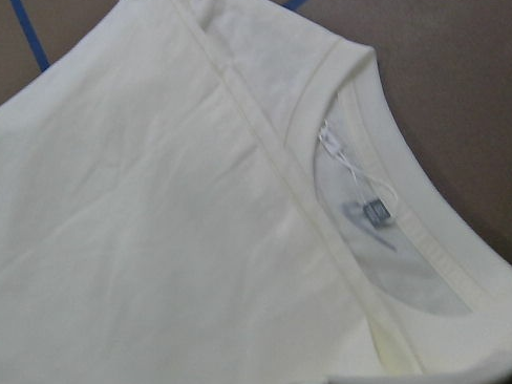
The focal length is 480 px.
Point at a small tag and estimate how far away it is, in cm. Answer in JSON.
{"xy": [377, 211], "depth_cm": 27.8}
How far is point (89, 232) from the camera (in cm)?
35.6
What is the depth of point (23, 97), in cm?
41.7
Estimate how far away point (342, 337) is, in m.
0.270
